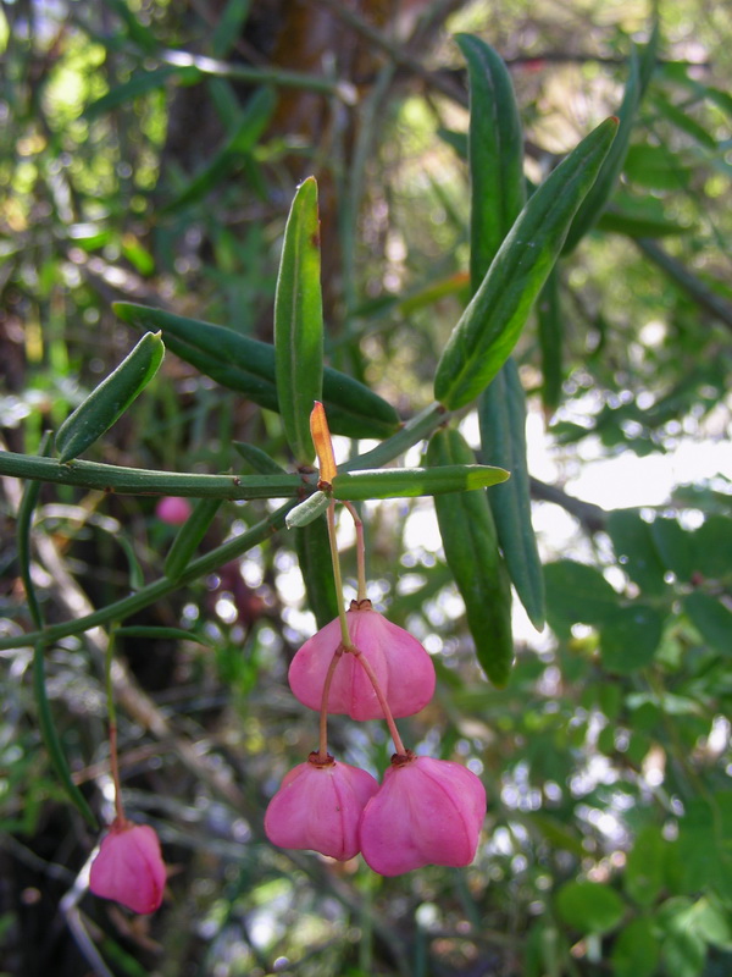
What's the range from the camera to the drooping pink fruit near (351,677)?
The depth is 108 millimetres.
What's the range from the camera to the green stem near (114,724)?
The depth is 123 millimetres.
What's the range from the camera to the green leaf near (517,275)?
The depth is 109 millimetres.
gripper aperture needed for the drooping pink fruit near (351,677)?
Probably around 12 millimetres.
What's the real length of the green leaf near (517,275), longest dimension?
Around 27 millimetres, longest side.
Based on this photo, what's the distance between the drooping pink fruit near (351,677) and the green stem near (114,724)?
The distance is about 28 millimetres.
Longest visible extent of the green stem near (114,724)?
It's 17 millimetres long.
